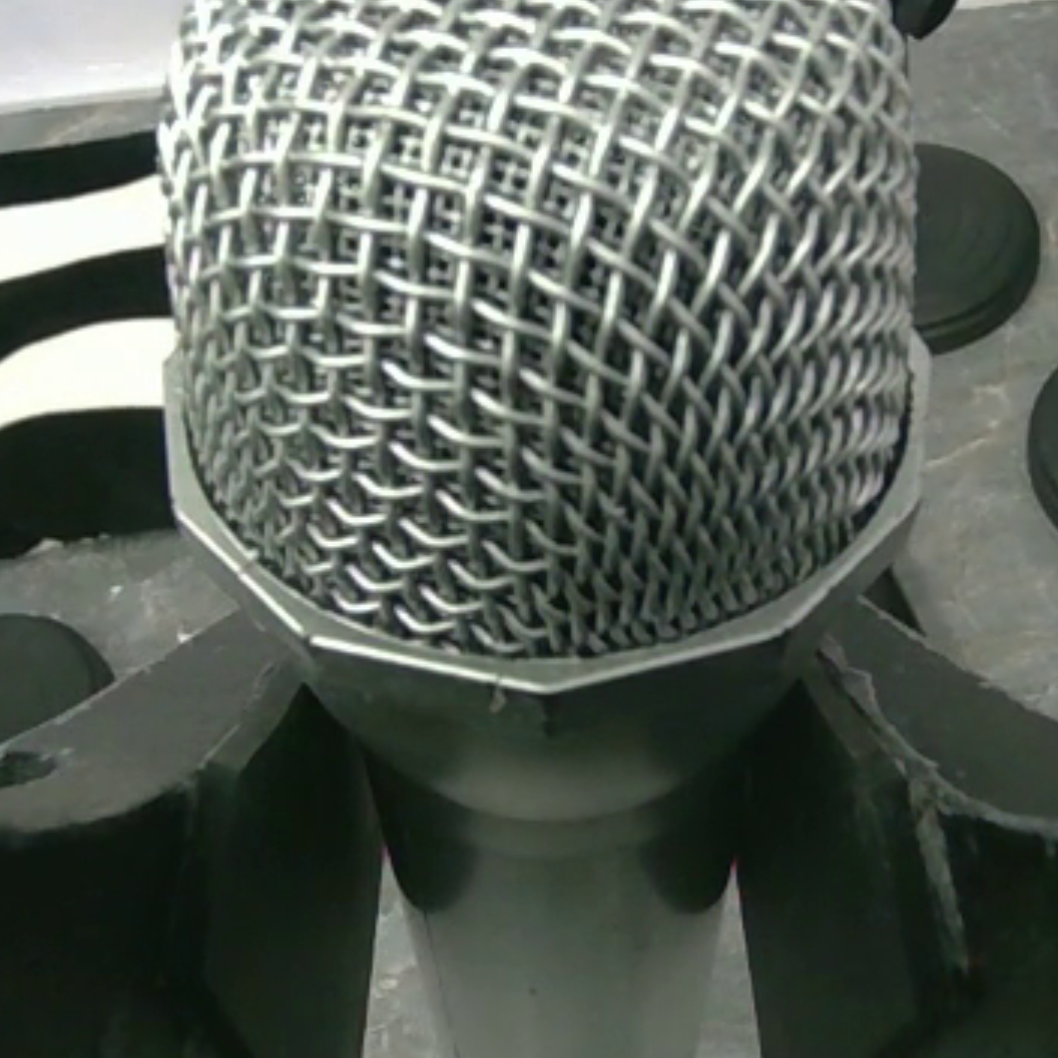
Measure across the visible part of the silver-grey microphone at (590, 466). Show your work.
Real span ≈ 4.7 cm
Endpoints: (176, 471), (915, 463)
Apparent span = sqrt((915 - 176)^2 + (471 - 463)^2) = 739 px
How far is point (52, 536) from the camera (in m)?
0.53
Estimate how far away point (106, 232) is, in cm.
61.8
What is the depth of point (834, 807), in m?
0.08
